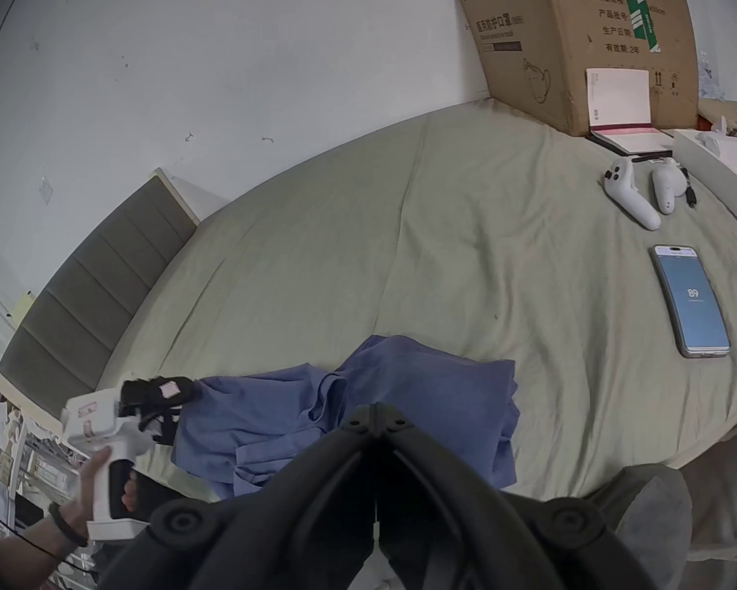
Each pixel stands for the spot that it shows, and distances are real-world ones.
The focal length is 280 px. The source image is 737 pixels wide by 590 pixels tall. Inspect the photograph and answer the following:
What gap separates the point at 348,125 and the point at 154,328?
100.5 centimetres

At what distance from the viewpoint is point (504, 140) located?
1.722 ft

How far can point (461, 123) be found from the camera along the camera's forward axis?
70.3 cm

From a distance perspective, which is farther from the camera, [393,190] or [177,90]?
[177,90]

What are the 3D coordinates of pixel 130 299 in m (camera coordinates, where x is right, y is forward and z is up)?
(-0.923, 0.825, -0.020)

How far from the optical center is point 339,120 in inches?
38.66

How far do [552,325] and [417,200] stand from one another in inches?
12.78

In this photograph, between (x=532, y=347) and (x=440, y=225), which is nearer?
(x=532, y=347)

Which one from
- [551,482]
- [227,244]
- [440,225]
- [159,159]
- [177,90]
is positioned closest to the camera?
[551,482]

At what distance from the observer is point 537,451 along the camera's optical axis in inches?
6.52

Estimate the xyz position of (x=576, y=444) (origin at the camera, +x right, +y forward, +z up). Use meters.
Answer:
(0.158, 0.154, -0.115)

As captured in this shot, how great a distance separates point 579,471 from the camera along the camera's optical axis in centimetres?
14.0

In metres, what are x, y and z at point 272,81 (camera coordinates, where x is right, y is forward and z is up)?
(-0.383, 0.850, 0.843)

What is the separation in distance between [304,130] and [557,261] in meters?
1.093

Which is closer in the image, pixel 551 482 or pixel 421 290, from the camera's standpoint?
pixel 551 482

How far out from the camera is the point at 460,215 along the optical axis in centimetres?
39.3

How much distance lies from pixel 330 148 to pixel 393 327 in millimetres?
1022

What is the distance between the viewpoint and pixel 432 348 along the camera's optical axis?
0.269 metres

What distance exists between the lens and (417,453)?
73 mm

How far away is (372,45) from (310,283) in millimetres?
971

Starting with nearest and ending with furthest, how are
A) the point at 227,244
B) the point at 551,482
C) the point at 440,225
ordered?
the point at 551,482 → the point at 440,225 → the point at 227,244

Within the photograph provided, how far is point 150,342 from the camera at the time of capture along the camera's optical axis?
0.570 m

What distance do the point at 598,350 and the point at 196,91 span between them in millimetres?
1466
